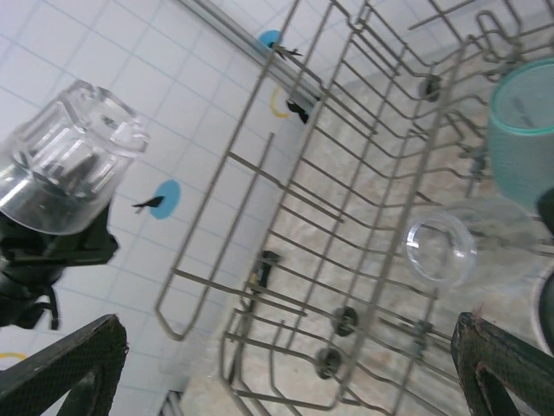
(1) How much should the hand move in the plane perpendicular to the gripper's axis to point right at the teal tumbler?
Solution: right 0.140 m, up 0.024 m
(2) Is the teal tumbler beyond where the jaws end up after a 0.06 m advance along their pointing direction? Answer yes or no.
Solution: yes
